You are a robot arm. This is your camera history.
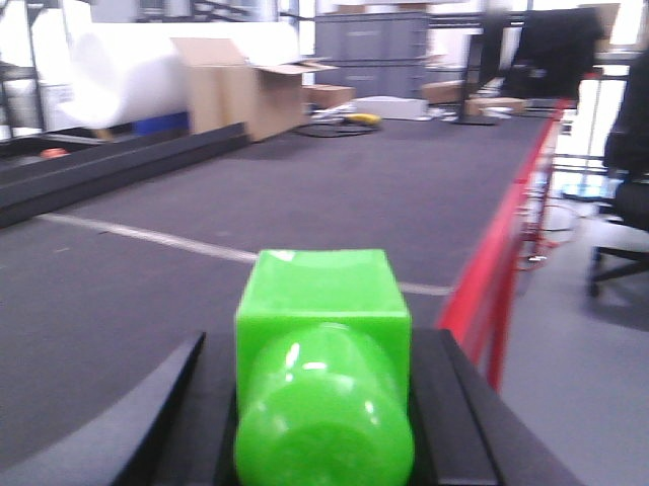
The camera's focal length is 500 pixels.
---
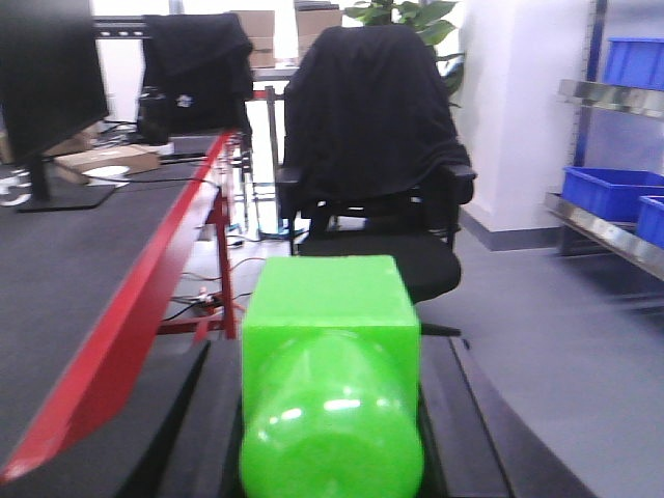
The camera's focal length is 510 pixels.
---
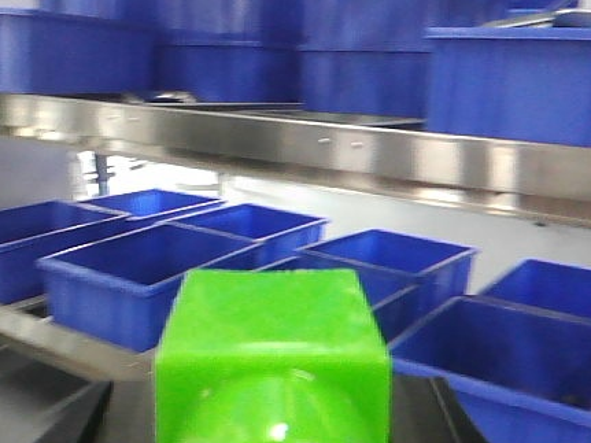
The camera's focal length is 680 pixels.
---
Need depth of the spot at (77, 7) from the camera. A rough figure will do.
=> Maybe 73 inches.
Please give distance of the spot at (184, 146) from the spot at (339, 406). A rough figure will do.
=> Straight line: 45 inches.
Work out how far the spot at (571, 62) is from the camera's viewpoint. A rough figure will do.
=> I'd say 37 inches.
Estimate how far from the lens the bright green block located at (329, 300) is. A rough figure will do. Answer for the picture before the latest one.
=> I'd estimate 4 inches.
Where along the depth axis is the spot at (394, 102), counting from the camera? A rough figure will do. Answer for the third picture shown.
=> Around 51 inches.
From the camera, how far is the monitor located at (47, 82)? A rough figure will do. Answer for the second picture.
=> Around 41 inches.
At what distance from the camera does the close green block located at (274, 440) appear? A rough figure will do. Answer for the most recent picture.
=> Roughly 3 inches.
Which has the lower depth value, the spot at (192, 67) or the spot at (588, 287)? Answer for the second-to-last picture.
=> the spot at (192, 67)
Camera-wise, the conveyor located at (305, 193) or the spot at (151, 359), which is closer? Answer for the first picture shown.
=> The spot at (151, 359) is nearer.
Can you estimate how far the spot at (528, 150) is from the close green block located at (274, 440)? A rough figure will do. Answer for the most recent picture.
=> Straight line: 37 inches.
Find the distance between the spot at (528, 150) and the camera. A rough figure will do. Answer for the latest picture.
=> 37 inches, roughly.
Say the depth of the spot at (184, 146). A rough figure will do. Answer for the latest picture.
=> I'd estimate 47 inches.
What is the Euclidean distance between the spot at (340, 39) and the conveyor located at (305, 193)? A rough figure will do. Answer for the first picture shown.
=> They're about 66 inches apart.
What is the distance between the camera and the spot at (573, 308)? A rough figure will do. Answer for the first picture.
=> The spot at (573, 308) sits about 84 inches away.
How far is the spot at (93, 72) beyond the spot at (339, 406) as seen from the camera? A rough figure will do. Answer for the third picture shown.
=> Roughly 62 inches farther from the camera.
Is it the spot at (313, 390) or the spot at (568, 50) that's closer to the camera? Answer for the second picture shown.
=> The spot at (313, 390) is closer to the camera.
